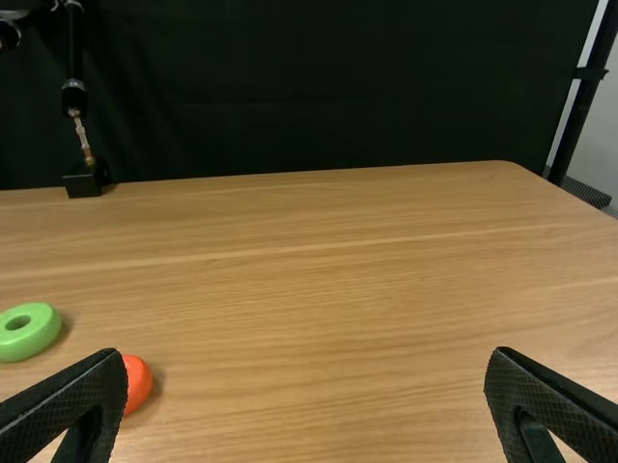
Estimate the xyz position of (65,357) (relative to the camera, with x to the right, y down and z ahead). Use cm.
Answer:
(-18.8, 9.9, 29.3)

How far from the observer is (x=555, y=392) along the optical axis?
68 millimetres

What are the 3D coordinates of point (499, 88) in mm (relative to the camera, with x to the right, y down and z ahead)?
(373, -276, 704)

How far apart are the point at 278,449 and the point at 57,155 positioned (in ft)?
2.141

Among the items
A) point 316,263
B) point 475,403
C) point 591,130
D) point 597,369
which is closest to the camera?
point 475,403

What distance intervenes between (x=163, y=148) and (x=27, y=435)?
678 mm

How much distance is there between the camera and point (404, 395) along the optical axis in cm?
26.0

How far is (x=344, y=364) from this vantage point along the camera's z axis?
28.5cm

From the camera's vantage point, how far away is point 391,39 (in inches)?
25.12

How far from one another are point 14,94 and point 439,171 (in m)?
0.701

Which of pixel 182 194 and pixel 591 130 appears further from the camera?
pixel 591 130

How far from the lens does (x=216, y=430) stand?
0.788ft

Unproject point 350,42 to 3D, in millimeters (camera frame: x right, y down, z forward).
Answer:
(80, -324, 633)

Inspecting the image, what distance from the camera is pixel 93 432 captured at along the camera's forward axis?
83 millimetres

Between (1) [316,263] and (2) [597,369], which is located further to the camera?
(1) [316,263]

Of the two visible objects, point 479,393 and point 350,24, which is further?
point 350,24

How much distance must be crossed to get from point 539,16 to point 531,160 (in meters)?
0.276

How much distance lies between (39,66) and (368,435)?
27.42 inches

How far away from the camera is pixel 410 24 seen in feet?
2.069

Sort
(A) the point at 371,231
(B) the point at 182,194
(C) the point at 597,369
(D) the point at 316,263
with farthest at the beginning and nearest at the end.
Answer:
(B) the point at 182,194 → (A) the point at 371,231 → (D) the point at 316,263 → (C) the point at 597,369

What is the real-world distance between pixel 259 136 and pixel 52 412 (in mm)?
659

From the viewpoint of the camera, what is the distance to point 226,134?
68.5 cm

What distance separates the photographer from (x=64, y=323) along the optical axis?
0.325 m
